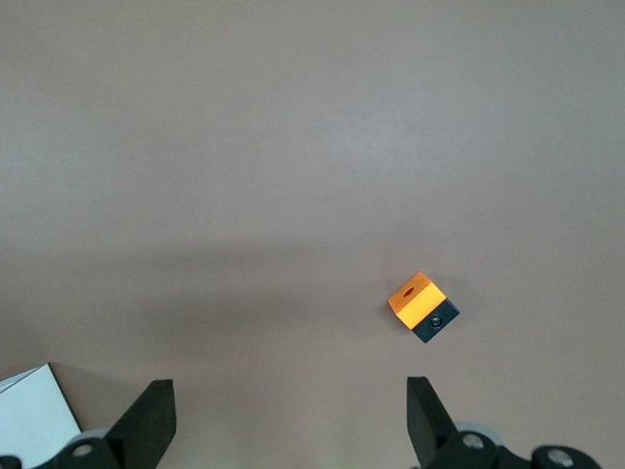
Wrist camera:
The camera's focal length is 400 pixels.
Q: Give me the depth of the point at (192, 320). Report lengths in meters. A rough figure will do. Answer in JSON.
A: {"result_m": 0.66}
Q: What's the depth of the point at (219, 49) in this frame, in meters? A rough figure will do. Answer in JSON.
A: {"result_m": 0.60}
Q: How much distance separates the camera from the point at (418, 94), in meters? A rough figure will do. Answer in JSON.
A: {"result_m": 0.60}
